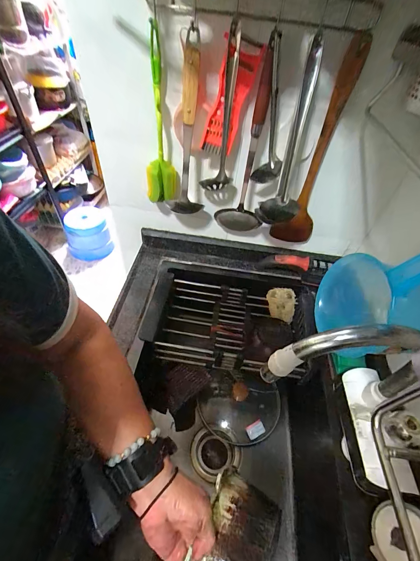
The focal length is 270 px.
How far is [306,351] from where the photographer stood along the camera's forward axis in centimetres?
28.6

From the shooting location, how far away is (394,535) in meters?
0.34

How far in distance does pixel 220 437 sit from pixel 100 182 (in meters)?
2.19

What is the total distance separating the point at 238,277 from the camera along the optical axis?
717 millimetres

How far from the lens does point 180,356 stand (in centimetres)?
60.0

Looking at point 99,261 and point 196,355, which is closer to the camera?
point 196,355

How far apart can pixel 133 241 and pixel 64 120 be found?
1.98 m

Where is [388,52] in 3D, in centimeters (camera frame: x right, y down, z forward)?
(26.2, -33.4, 39.7)

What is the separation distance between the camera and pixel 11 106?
1.32 metres

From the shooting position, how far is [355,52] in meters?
0.39

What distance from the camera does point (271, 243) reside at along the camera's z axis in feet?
2.30

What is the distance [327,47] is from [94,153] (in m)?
2.15

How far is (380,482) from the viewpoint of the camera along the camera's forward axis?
1.149ft

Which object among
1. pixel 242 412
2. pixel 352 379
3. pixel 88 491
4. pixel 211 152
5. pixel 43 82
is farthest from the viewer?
pixel 43 82

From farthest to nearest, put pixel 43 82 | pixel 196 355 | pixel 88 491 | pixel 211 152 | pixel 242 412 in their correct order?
pixel 43 82
pixel 242 412
pixel 196 355
pixel 211 152
pixel 88 491

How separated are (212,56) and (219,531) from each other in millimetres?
647

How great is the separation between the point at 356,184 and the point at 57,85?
5.993 feet

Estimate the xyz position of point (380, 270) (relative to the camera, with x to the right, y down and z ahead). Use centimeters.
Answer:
(21.4, -1.3, 33.9)

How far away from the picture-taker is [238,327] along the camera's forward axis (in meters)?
0.69

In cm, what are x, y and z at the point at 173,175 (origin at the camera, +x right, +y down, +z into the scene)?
(-7.4, -21.3, 55.0)

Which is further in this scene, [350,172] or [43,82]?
[43,82]

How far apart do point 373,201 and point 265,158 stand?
0.801 ft

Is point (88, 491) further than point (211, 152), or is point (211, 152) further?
point (211, 152)
